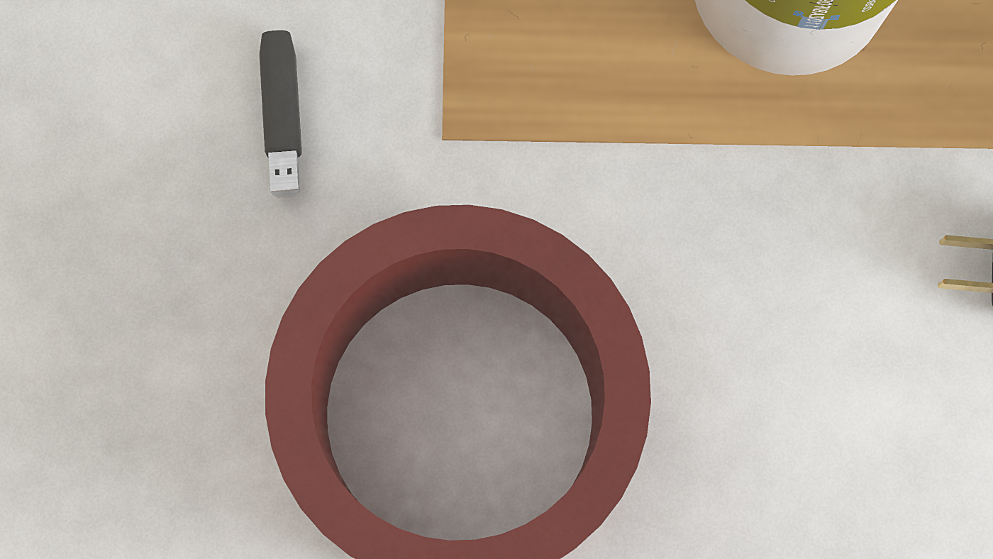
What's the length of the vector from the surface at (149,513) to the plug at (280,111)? ~12.1 centimeters.
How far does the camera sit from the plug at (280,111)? ~48.6 centimeters.
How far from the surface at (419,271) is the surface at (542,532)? ~8.2 centimeters.
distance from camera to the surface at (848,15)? ~45.3 centimeters.
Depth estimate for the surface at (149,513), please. ~47.5 centimeters.
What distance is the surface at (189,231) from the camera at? ~49.1 centimeters.
